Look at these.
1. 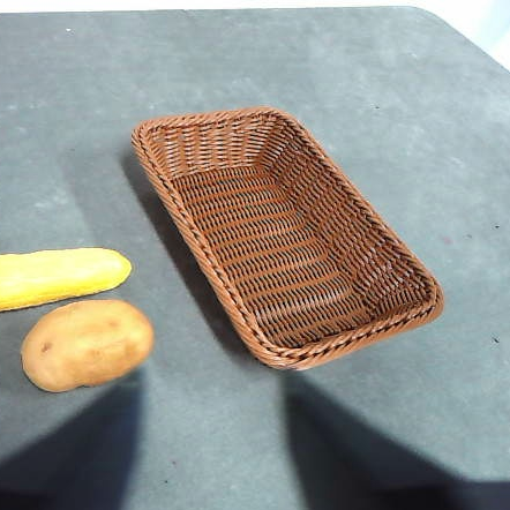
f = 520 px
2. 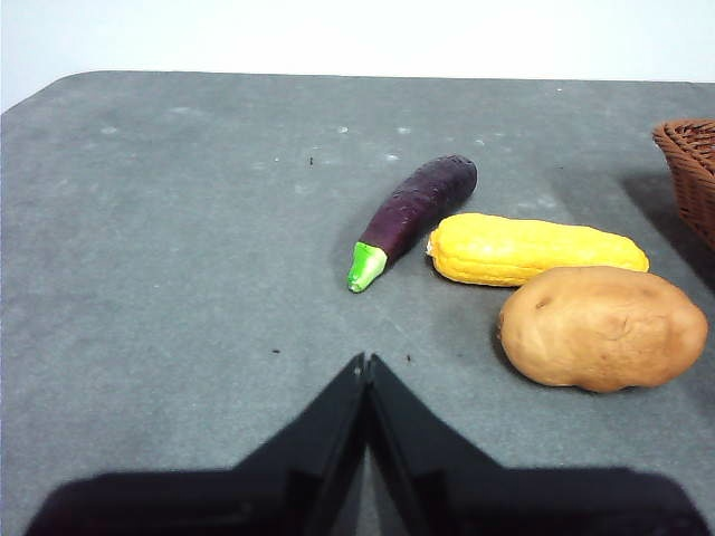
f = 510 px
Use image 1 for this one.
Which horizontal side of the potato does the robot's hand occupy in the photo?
right
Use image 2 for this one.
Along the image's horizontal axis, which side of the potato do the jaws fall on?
left
